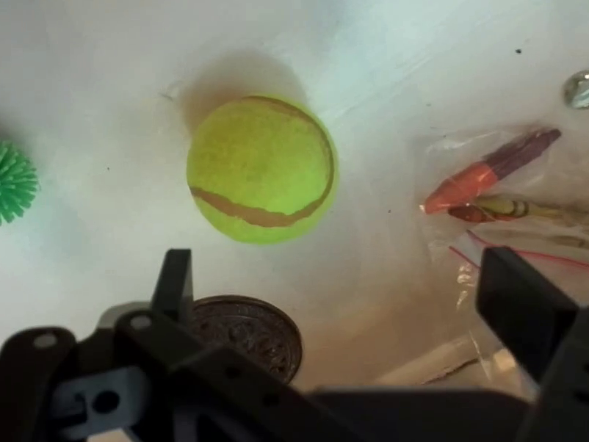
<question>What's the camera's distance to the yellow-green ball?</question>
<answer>The estimated depth of the yellow-green ball from the camera is 19.3 cm.</answer>
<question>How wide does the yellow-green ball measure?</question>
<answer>The width across the yellow-green ball works out to 5.7 cm.</answer>
